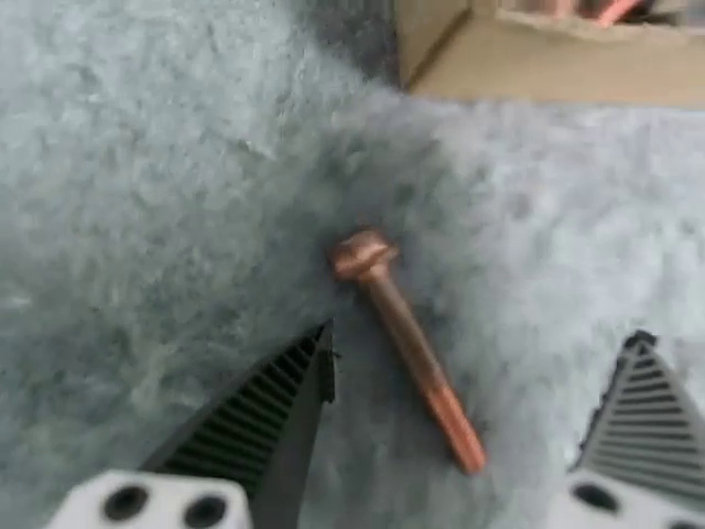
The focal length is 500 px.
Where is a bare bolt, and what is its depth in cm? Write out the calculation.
Pixel: (405, 348)
Edge pixels: (349, 236), (475, 431)
Span in the image = √((475 - 349)² + (431 - 236)²) = 232 px
Actual span ≈ 6.8 cm
Depth = focal length · actual span / span in the image = 500 · 6.8 / 232 = 14.7 cm
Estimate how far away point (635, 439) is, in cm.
8.8
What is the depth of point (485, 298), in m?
0.153
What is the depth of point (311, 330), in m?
0.134
